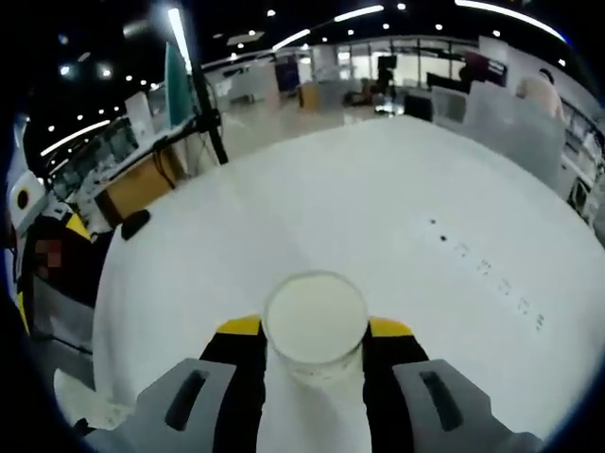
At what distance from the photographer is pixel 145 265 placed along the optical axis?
25.5 cm

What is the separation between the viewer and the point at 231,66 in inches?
144.57

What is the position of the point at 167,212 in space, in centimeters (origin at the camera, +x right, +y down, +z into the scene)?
(-32.6, -3.8, 36.6)

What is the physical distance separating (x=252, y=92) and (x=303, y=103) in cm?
145.0

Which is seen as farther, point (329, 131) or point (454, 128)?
point (454, 128)

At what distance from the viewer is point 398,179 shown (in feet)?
1.12

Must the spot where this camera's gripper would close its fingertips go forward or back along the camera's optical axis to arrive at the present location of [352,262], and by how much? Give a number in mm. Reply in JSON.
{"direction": "forward", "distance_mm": 95}

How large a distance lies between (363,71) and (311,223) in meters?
5.32

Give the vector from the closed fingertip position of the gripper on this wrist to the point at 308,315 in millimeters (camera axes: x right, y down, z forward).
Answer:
(-13, -15, -38)

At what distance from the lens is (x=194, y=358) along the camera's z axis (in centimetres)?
15.0

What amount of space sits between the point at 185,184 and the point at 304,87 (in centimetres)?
485.6

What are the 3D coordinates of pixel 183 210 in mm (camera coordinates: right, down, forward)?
(-270, -40, 359)

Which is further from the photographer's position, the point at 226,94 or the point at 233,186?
the point at 226,94

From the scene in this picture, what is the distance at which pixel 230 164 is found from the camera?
493mm

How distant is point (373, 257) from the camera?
0.22 metres

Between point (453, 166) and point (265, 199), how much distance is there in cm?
42.5

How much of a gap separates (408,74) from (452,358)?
5.52 metres

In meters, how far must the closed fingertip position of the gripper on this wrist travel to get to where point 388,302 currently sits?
0.09

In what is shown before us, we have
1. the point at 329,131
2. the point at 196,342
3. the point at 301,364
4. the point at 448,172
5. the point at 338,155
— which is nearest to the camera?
the point at 301,364

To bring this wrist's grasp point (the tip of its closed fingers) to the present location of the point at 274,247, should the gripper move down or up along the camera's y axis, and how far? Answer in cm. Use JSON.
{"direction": "up", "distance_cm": 3.2}

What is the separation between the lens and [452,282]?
181 millimetres

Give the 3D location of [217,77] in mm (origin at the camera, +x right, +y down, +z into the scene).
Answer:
(-2528, -4069, 3758)

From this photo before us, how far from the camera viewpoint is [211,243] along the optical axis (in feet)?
0.90

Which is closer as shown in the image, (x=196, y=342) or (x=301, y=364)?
(x=301, y=364)

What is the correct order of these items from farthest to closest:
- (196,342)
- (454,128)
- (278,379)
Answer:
(454,128) → (196,342) → (278,379)

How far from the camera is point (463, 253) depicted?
205 mm

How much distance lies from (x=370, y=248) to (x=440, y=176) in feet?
0.85
